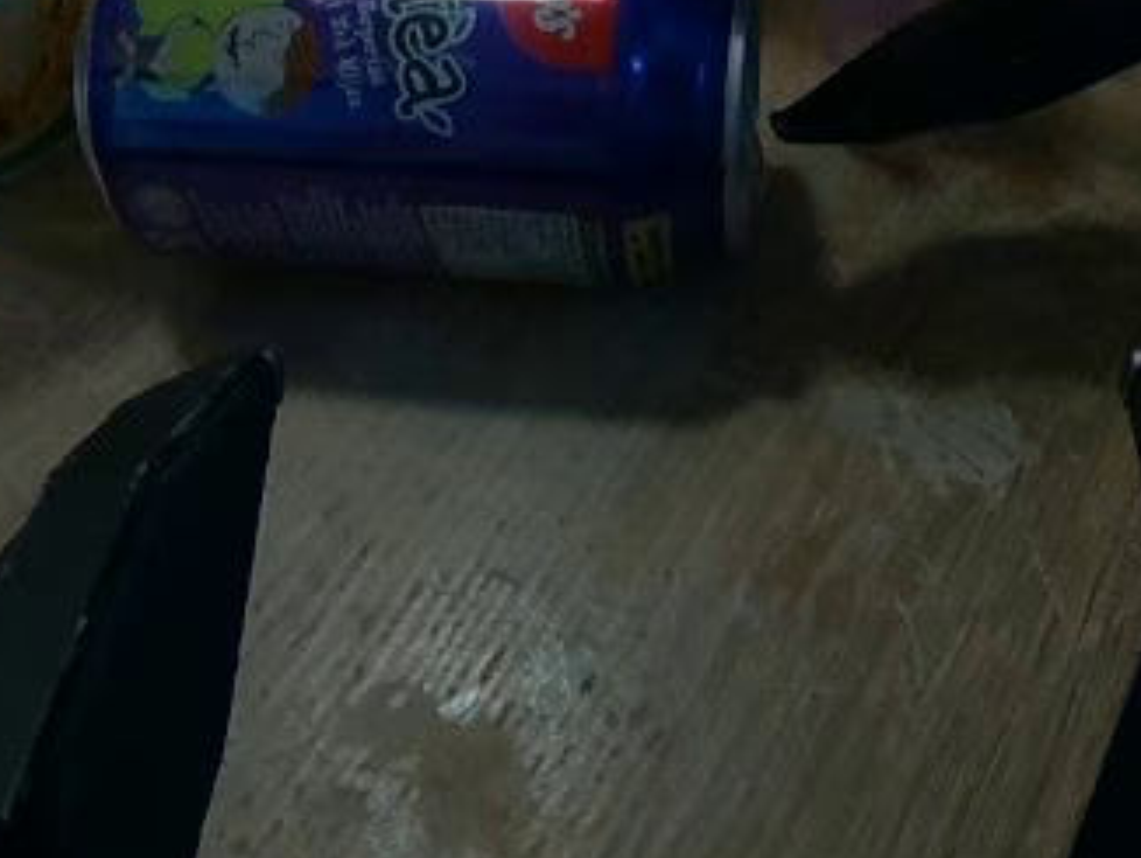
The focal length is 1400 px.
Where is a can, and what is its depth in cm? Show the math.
Location: (463, 92)
Opposite edges: (78, 84), (753, 105)
Size in the image = √((753 - 78)² + (105 - 84)²) = 675 px
Physical size ≈ 11.6 cm
Depth = focal length × physical size / size in the image = 1400 × 11.6 / 675 = 24.1 cm
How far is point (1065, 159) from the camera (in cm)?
27.9
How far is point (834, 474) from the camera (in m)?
0.237
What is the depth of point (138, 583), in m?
0.078
